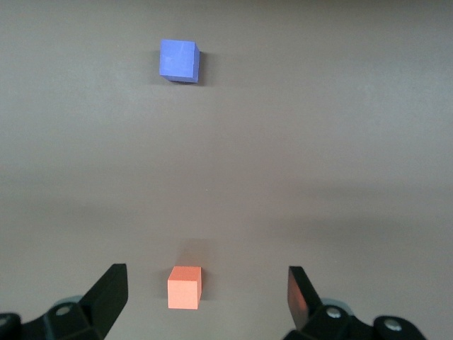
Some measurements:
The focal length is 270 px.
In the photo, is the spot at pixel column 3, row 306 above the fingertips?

no

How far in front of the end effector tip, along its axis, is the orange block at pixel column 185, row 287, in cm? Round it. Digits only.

36

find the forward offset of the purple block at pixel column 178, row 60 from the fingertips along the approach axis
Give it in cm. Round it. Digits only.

34

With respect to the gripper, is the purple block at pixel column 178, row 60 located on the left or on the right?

left

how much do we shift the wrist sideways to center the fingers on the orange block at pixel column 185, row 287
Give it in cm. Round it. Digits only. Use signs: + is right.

-7

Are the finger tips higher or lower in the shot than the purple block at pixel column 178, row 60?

lower

